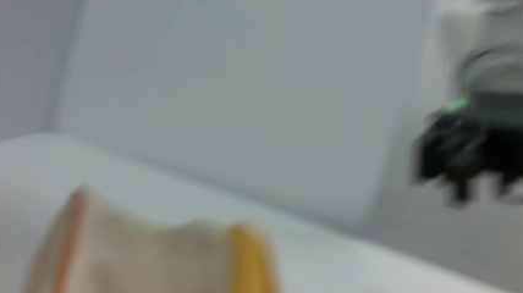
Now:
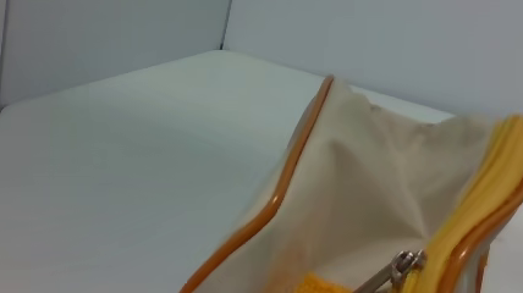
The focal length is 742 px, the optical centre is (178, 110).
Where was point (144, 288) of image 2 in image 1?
out of view
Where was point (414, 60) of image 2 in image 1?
[244, 145]
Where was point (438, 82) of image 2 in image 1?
[263, 166]
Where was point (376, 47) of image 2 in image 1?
[211, 130]
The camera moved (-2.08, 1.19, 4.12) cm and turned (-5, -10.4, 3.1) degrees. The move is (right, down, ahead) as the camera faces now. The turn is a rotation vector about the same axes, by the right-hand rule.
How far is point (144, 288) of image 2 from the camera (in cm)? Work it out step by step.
In image 1: out of view, so can't triangulate
Estimated depth ≈ 37.1 cm
